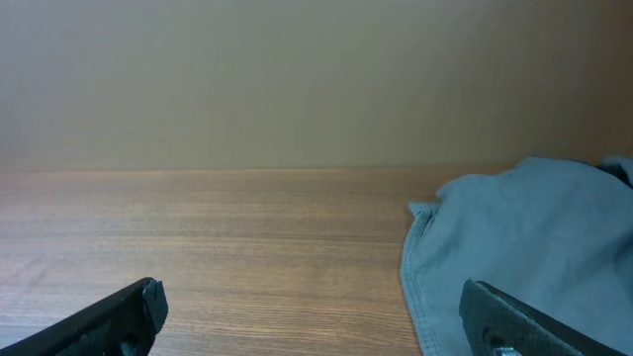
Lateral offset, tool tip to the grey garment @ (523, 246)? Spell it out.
Right by eight inches.
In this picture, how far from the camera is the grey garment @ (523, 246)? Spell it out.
Thirteen inches.
